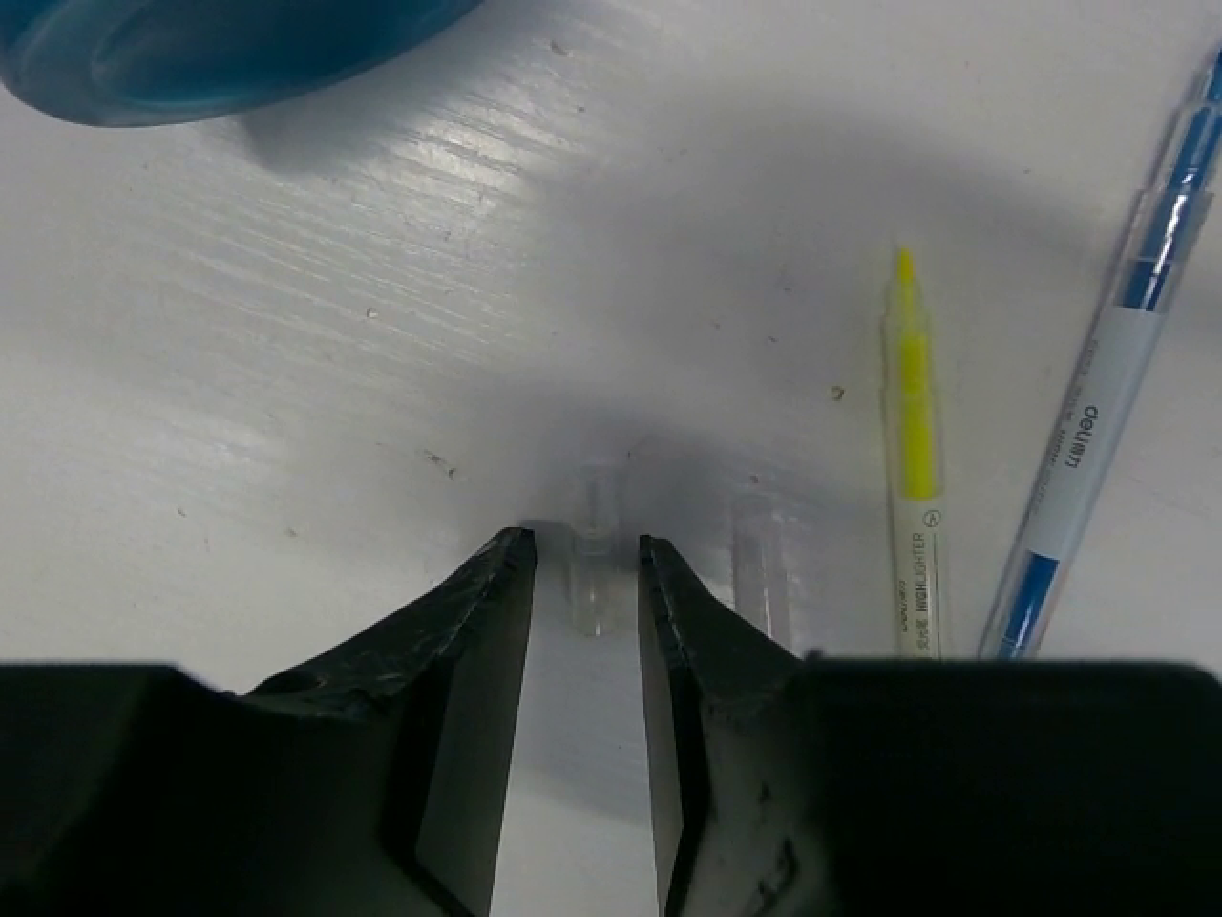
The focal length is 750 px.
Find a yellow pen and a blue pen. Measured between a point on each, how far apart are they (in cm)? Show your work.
Yellow pen: at (913, 438), depth ≈ 14.1 cm
Blue pen: at (1173, 209), depth ≈ 12.8 cm
Offset in the image plane ≈ 5.6 cm
Depth offset = 14.1 − 12.8 = 1.3 cm
Total distance = √(offset in the image plane² + depth offset²) = √(5.6² + 1.3²) = 5.7 cm
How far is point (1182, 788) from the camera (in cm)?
3.1
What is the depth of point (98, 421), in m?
0.142
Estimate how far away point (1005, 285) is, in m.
0.135
